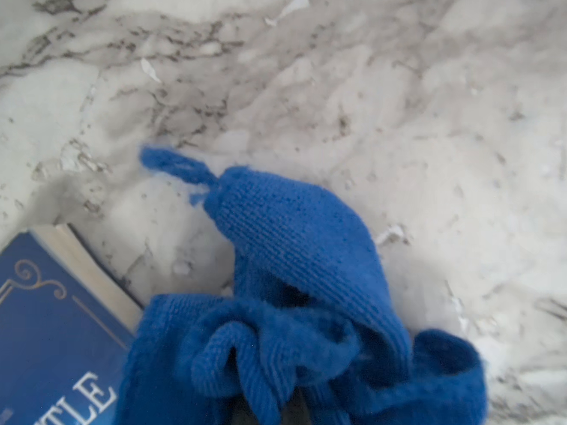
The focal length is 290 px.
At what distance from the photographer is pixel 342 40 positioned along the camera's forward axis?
9.9 centimetres

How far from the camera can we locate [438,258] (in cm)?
10.6

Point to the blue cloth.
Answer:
[292,257]

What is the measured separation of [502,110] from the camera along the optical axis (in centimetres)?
10.2

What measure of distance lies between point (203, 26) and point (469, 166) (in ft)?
0.326

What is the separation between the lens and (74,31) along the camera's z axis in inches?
3.74

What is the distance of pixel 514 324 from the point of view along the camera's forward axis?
10.9 cm

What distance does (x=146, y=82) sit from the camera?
97 mm

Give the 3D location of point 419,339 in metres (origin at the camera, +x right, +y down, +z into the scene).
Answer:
(0.047, 0.042, 0.104)

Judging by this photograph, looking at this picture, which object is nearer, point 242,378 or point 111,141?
point 242,378

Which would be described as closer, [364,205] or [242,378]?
[242,378]

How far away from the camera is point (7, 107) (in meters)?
0.096

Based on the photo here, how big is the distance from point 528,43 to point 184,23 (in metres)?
0.111

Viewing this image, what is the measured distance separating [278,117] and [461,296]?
8.8cm

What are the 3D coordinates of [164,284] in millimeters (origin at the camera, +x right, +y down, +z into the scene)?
(-45, 25, 103)

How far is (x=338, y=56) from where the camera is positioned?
0.099m

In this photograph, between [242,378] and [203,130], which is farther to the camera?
[203,130]

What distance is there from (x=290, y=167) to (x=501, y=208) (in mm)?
73
